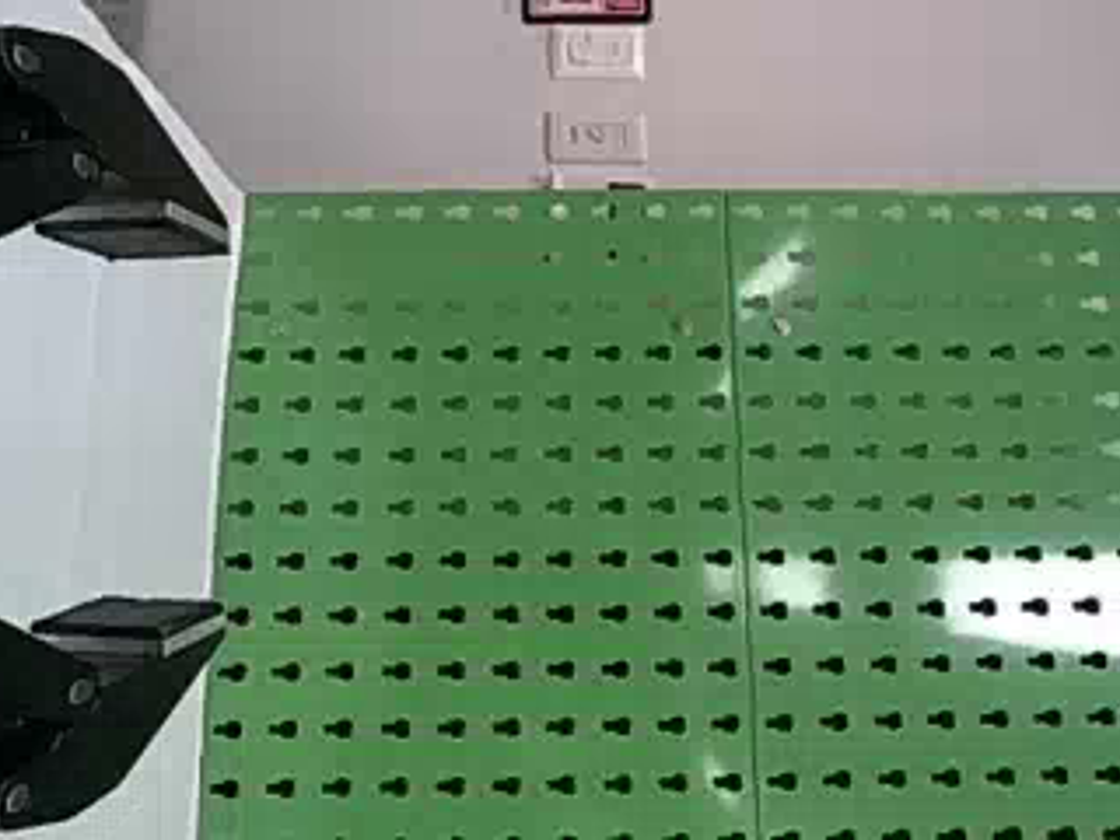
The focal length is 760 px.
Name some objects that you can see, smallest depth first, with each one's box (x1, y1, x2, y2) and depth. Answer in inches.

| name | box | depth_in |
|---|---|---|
| white wall outlet | [546, 112, 648, 164] | 36.8 |
| white wall outlet | [550, 24, 648, 80] | 37.8 |

